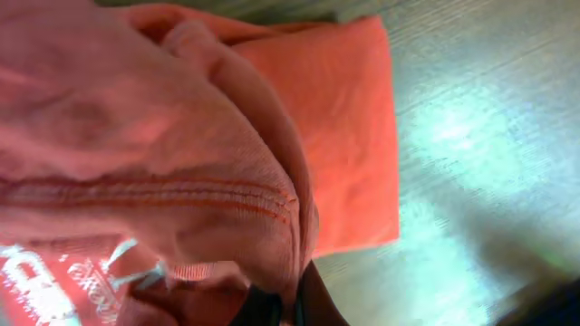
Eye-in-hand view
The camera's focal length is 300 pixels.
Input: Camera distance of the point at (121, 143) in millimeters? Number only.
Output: 144
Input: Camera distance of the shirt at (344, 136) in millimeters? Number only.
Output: 192
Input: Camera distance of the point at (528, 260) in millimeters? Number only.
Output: 268
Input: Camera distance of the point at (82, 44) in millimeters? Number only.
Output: 145
